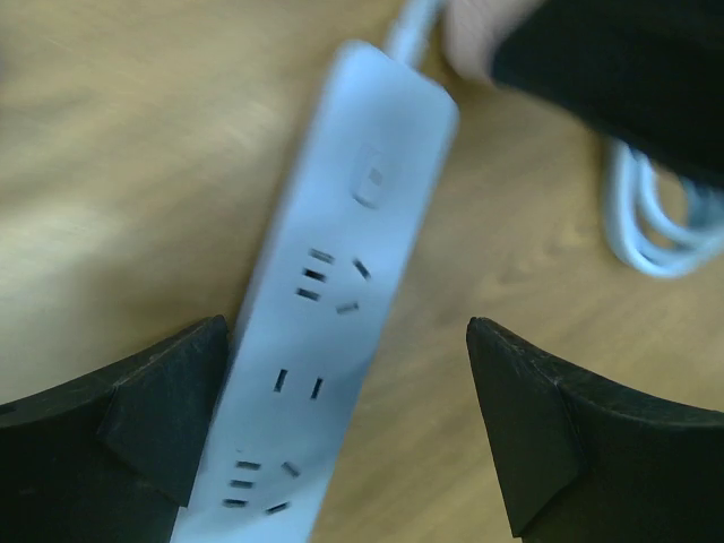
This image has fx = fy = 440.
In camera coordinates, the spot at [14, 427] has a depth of 62 millimeters.
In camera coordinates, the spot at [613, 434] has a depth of 65 millimeters.
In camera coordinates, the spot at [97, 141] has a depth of 133 millimeters.
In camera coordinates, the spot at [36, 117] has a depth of 127 millimeters.
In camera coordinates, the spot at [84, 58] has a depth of 129 millimeters.
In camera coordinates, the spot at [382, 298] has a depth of 149 millimeters.
